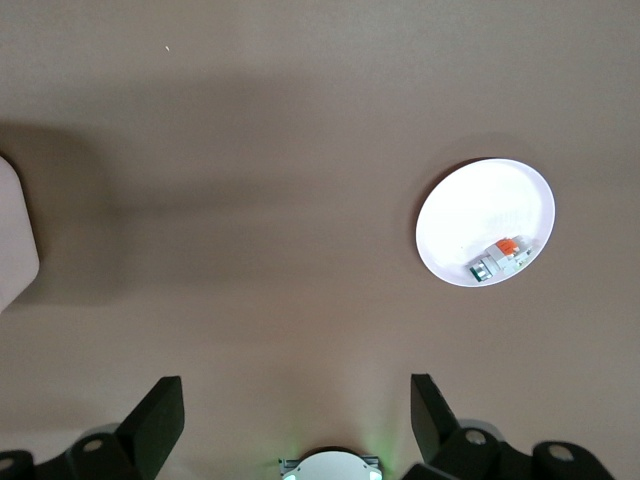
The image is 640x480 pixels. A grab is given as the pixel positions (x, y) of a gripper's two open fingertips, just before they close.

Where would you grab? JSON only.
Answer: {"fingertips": [[484, 237], [512, 279]]}

